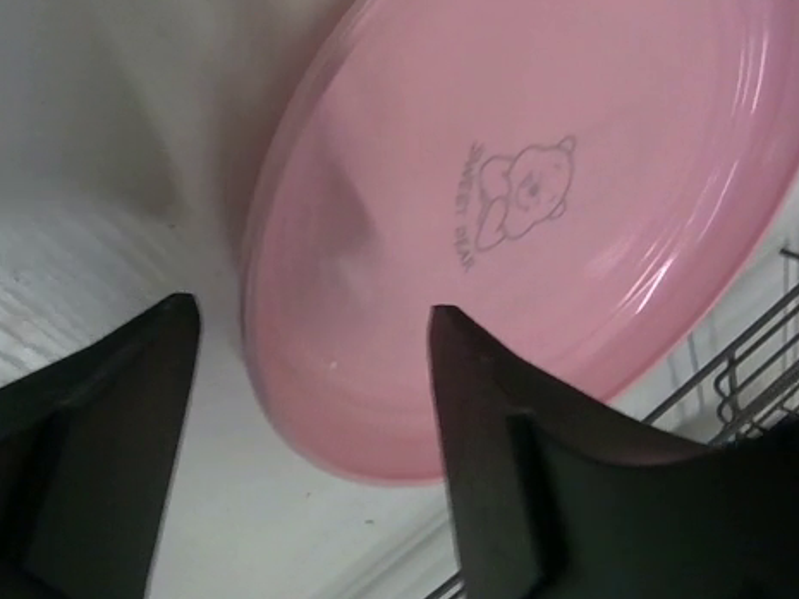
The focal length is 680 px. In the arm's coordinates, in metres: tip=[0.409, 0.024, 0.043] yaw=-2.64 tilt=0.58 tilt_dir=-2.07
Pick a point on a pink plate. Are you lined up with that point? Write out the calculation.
Pink plate: at (548, 136)
Where the gripper would land: (277, 271)
Gap right in the picture ~ 0.088 m
Gap up in the picture ~ 0.015 m
Picture right, in the arm's axes = (cos(yaw), sin(yaw)) = (cos(-2.64), sin(-2.64)) = (-0.877, -0.481)
Picture up, in the arm's axes = (-sin(yaw), cos(yaw)) = (0.481, -0.877)
Move = gap right * picture right + gap up * picture up = 0.088 * (-0.877, -0.481) + 0.015 * (0.481, -0.877) = (-0.070, -0.055) m
Target = tip + move = (0.409, 0.024) + (-0.070, -0.055) = (0.339, -0.031) m
Distance to move = sqrt((-0.070)**2 + (-0.055)**2) = 0.089 m
Lined up (within 0.02 m)? 0.089 >= 0.02, so no
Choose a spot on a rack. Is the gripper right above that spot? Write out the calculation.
Rack: at (767, 378)
Where the gripper would land: (277, 271)
Gap right in the picture ~ 0.310 m
Gap up in the picture ~ -0.189 m
Picture right, in the arm's axes = (cos(yaw), sin(yaw)) = (cos(-2.64), sin(-2.64)) = (-0.877, -0.481)
Picture up, in the arm's axes = (-sin(yaw), cos(yaw)) = (0.481, -0.877)
Move = gap right * picture right + gap up * picture up = 0.310 * (-0.877, -0.481) + (-0.189) * (0.481, -0.877) = (-0.363, 0.017) m
Target = tip + move = (0.409, 0.024) + (-0.363, 0.017) = (0.046, 0.041) m
Distance to move = sqrt((-0.363)**2 + 0.017**2) = 0.363 m
Lined up (within 0.02 m)? 0.363 >= 0.02, so no
